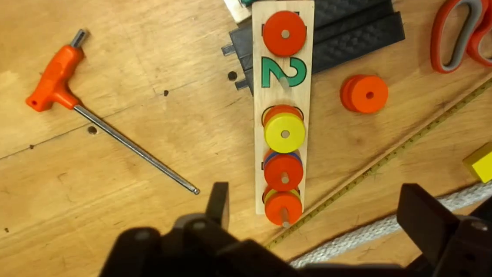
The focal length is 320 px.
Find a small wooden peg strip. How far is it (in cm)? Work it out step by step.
Position in the image: (259, 93)
Endpoints: (254, 112), (309, 114)
Span in pixels = sqrt((309 - 254)**2 + (114 - 112)**2) = 55 px
Real span ~ 5.3 cm
Depth = focal length * real span / span in pixels = 320 * 5.3 / 55 = 30.8 cm
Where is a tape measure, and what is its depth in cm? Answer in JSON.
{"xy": [367, 171], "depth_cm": 33.9}
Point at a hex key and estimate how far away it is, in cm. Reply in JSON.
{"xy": [61, 80], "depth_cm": 30.6}
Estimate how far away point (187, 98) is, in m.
0.327
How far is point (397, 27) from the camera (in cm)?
29.2
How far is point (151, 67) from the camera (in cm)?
31.7
